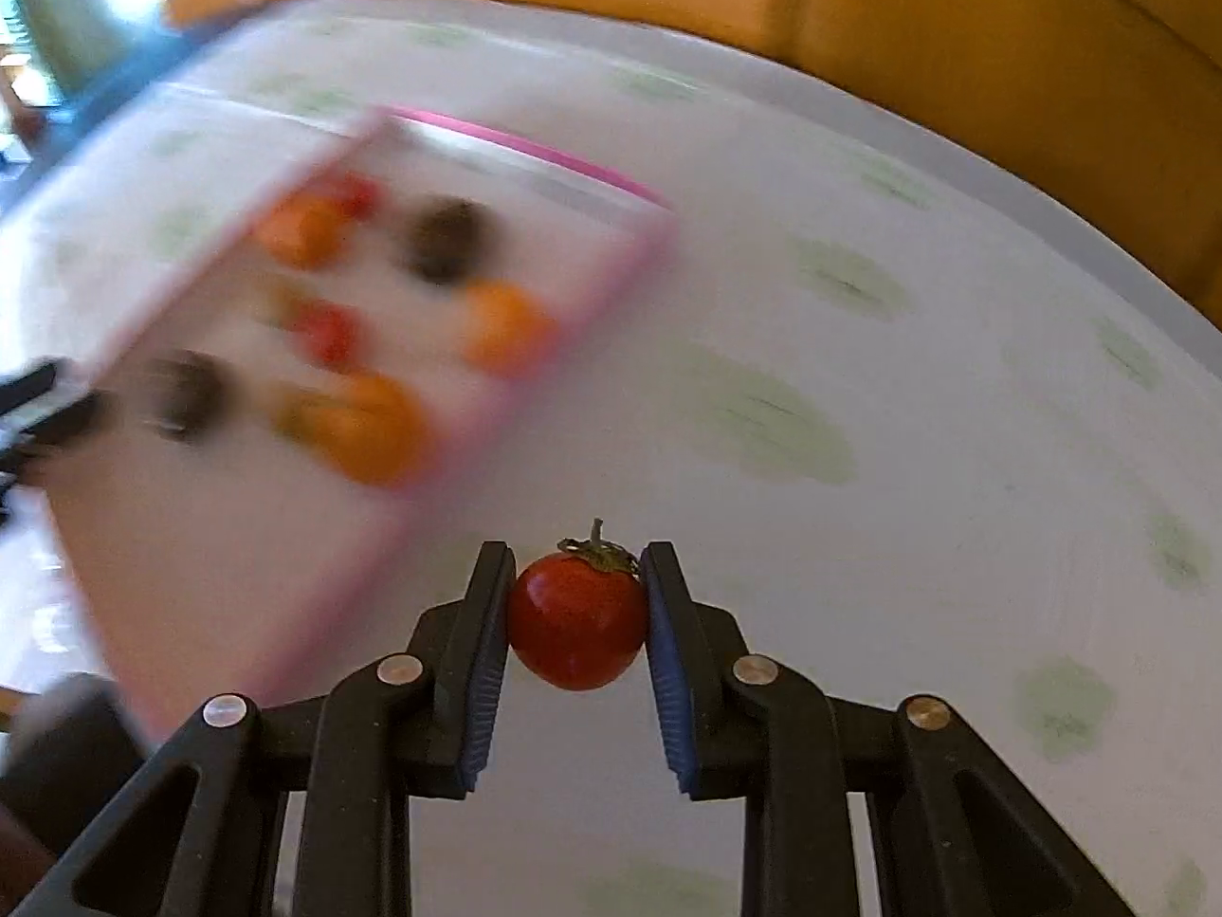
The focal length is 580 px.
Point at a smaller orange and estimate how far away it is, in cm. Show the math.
Position in the image: (505, 334)
Endpoints: (510, 282), (510, 375)
Size in pixels = 375 - 282 = 93 px
Real size ~ 3.8 cm
Distance = focal length * real size / size in pixels = 580 * 3.8 / 93 = 23.7 cm
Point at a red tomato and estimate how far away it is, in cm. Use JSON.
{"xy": [579, 603], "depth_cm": 10.1}
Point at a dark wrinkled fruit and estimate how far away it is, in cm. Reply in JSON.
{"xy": [447, 235], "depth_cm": 25.6}
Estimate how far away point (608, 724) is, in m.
0.177
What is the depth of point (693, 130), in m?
0.332
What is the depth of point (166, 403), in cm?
22.1
